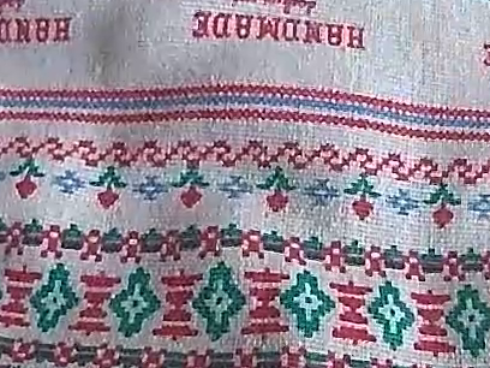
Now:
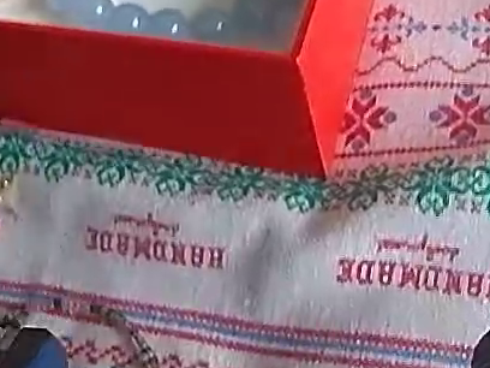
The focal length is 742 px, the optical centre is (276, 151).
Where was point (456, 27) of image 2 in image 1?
out of view
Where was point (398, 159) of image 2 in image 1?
out of view
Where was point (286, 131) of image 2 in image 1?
out of view
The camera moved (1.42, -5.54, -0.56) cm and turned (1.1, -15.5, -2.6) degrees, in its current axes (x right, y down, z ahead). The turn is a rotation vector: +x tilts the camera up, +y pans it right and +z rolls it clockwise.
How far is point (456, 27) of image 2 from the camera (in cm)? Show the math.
In image 1: out of view, so can't triangulate
Depth ~ 21.3 cm
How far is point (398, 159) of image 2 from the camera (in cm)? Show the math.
In image 1: out of view, so can't triangulate
Depth ~ 19.5 cm
